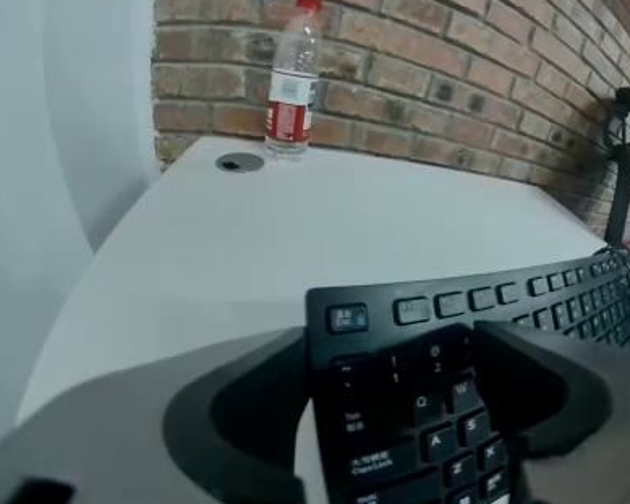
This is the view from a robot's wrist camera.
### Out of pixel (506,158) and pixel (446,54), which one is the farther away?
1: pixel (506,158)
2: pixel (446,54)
1

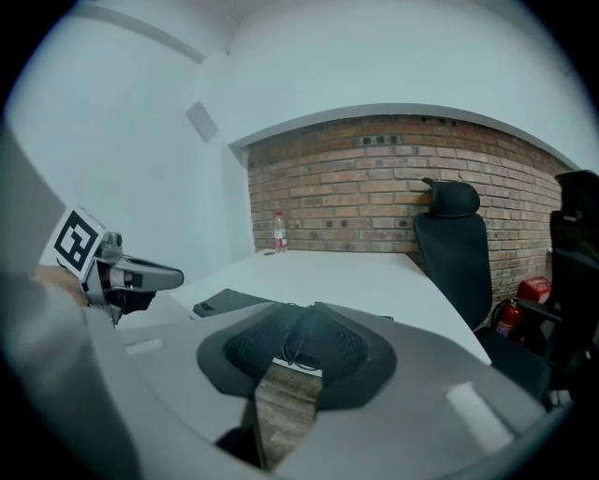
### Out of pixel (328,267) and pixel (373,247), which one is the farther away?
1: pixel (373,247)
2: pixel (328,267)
1

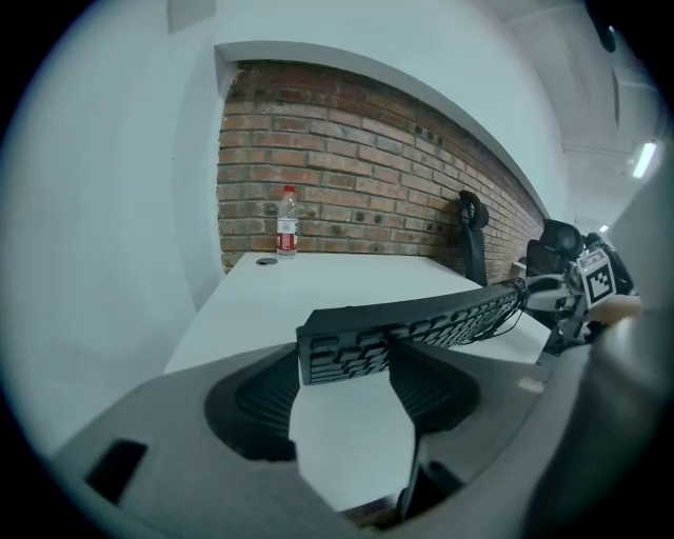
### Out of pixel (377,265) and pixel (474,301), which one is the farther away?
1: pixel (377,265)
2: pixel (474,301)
1

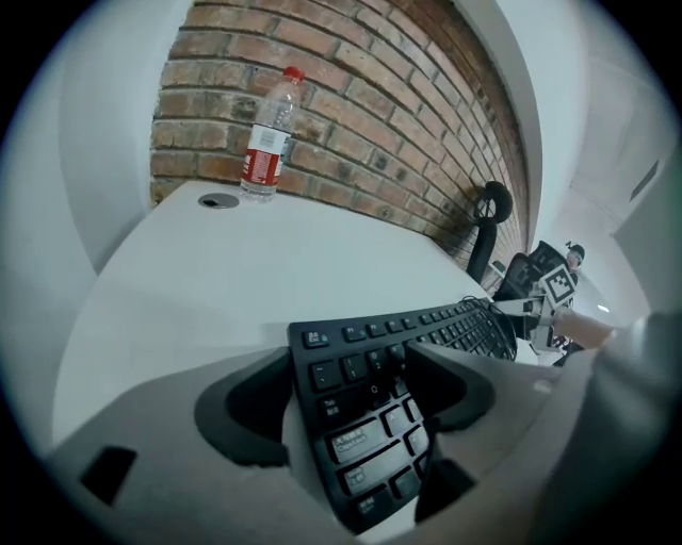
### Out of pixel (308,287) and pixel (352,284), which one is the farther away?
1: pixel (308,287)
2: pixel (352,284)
2

